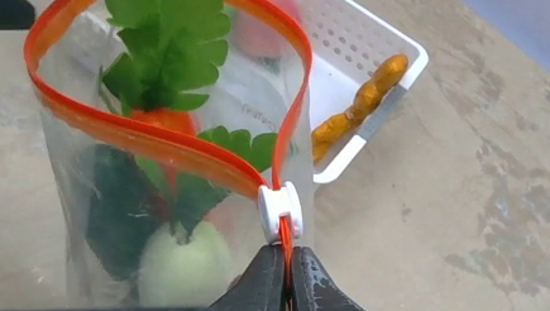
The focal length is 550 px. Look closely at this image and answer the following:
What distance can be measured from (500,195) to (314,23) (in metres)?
0.263

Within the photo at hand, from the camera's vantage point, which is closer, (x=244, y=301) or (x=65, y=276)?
(x=244, y=301)

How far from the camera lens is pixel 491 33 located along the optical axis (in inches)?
28.09

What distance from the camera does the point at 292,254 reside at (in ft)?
0.434

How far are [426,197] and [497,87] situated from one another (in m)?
0.211

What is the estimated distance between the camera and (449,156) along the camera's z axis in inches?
22.42

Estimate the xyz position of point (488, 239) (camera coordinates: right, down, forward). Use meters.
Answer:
(0.204, 0.080, 0.521)

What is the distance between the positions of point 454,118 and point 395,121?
7.7 centimetres

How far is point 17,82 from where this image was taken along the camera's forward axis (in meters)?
0.501

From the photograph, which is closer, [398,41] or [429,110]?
[398,41]

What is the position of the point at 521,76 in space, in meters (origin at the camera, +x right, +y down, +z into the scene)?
(0.312, -0.100, 0.675)

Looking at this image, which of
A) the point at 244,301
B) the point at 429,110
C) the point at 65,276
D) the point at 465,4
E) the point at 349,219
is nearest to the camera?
the point at 244,301

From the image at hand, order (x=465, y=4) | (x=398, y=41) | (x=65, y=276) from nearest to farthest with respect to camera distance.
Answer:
1. (x=65, y=276)
2. (x=398, y=41)
3. (x=465, y=4)

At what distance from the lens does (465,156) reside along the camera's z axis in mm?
574

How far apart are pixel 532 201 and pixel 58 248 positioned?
1.483ft

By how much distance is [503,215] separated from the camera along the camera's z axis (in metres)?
0.542

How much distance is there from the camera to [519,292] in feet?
1.627

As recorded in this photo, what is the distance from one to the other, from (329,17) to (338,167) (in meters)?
0.209

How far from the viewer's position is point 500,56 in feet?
2.257

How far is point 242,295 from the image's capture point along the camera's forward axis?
0.103 m

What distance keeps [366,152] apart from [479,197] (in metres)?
0.124

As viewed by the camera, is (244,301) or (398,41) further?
(398,41)

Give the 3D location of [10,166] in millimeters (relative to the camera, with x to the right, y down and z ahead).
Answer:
(-214, 8, 454)
